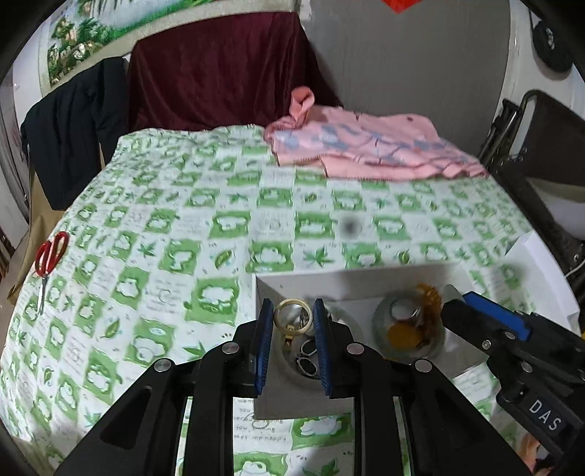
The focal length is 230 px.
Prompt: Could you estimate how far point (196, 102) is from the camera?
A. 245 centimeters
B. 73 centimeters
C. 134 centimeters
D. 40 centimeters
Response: D

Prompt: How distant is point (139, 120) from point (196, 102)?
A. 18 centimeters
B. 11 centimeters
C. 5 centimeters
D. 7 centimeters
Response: A

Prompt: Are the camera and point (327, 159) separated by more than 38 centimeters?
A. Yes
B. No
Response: B

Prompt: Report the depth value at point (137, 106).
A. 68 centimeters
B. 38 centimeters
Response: B

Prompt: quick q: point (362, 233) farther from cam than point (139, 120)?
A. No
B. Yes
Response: A

